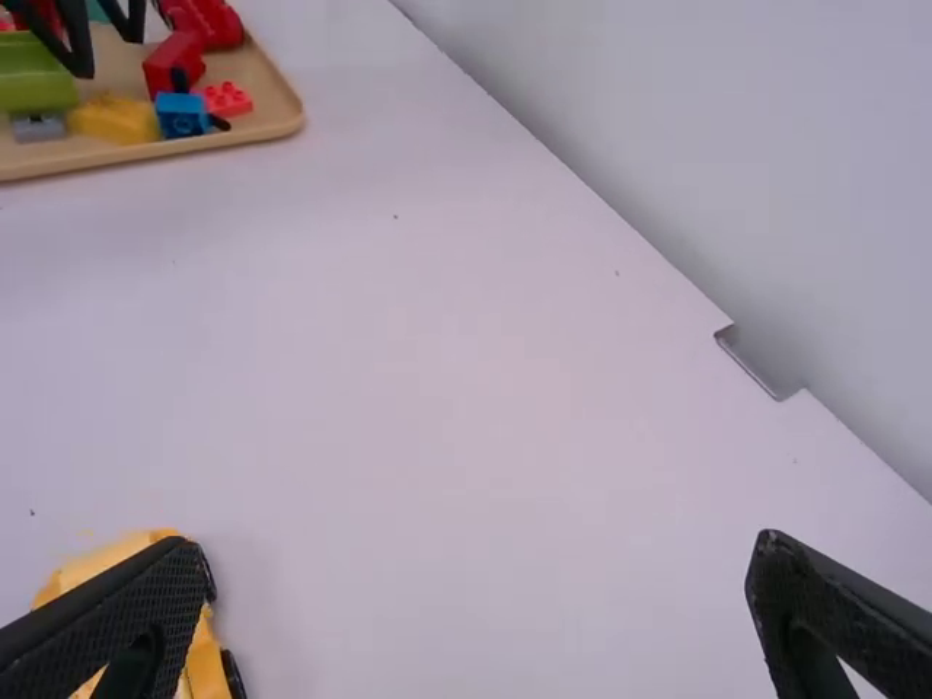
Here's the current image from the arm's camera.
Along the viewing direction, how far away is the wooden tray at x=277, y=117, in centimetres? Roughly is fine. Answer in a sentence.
Along the camera's viewing axis, the wooden tray at x=277, y=117 is 48 cm out.
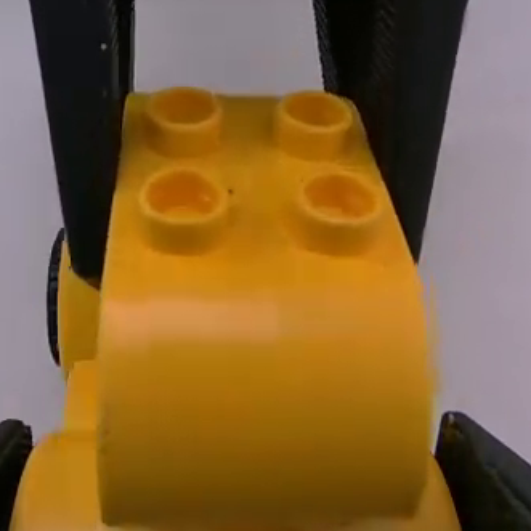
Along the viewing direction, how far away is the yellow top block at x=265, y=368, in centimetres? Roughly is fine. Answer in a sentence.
Along the camera's viewing axis, the yellow top block at x=265, y=368 is 6 cm out.
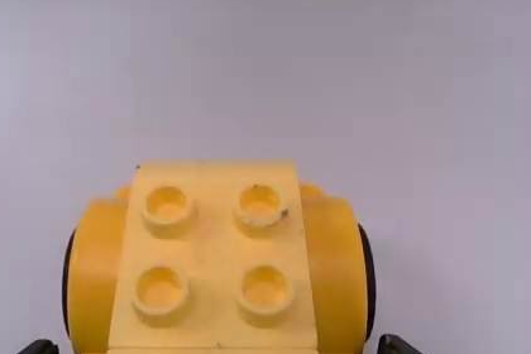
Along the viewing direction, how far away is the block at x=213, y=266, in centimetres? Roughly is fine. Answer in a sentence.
Along the camera's viewing axis, the block at x=213, y=266 is 7 cm out.
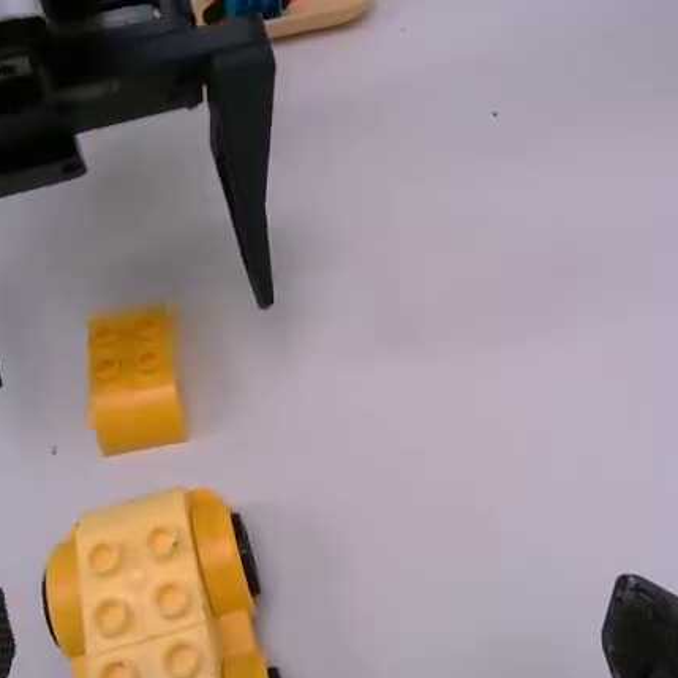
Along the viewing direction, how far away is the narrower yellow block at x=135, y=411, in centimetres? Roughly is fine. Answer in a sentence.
Along the camera's viewing axis, the narrower yellow block at x=135, y=411 is 22 cm out.
